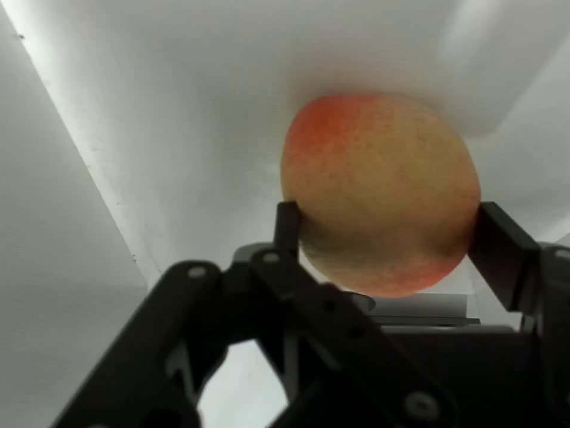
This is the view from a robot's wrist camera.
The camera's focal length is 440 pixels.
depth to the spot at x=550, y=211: 0.216 m.
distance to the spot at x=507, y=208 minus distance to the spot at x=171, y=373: 0.131 m.
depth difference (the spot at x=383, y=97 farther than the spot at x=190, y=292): 0.055 m.
